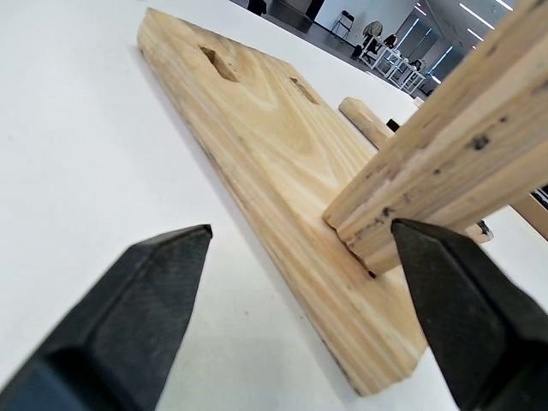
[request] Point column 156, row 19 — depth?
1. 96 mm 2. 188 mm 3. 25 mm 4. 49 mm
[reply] 2.
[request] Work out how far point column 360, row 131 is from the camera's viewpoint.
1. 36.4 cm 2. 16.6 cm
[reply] 1.
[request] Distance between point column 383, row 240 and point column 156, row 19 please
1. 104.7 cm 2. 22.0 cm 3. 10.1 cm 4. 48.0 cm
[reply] 2.
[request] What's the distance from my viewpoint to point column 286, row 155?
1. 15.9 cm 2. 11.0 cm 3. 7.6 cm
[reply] 1.
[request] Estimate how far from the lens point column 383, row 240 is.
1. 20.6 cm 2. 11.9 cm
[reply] 2.
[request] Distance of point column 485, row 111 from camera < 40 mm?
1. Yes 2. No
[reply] 2.
